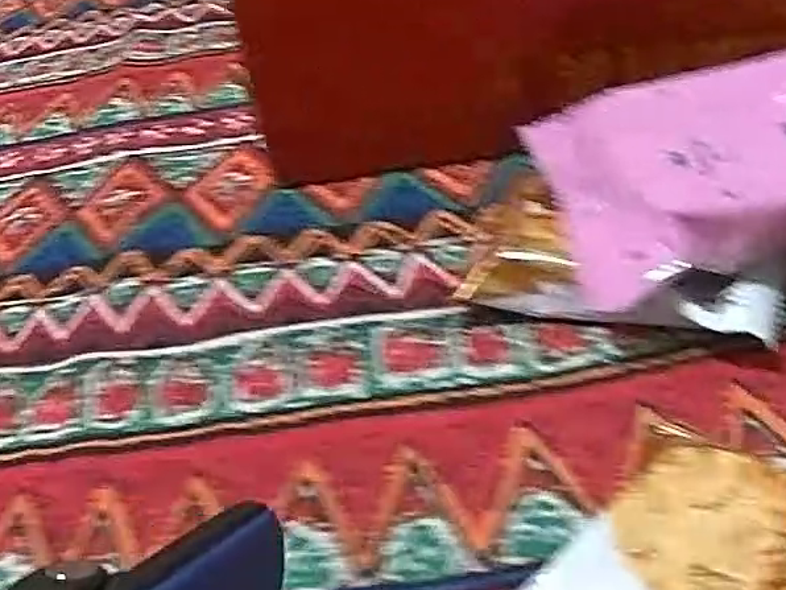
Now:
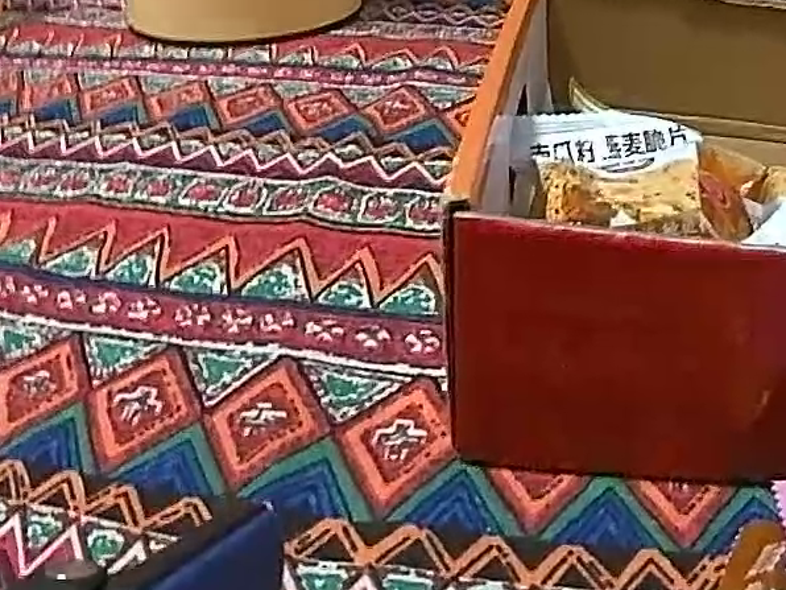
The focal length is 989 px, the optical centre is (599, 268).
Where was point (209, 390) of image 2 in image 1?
[73, 195]
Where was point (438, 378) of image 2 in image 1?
[255, 139]
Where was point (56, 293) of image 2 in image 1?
out of view
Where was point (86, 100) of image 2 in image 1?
out of view
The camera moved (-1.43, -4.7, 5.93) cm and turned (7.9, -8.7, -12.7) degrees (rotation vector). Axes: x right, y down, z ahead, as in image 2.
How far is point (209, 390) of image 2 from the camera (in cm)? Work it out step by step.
Same point in image 1: (73, 195)
Lens distortion: too large to triangulate
Estimated depth: about 25.0 cm
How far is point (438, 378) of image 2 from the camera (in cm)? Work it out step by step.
Same point in image 1: (255, 139)
Lens distortion: too large to triangulate
Estimated depth: about 26.5 cm
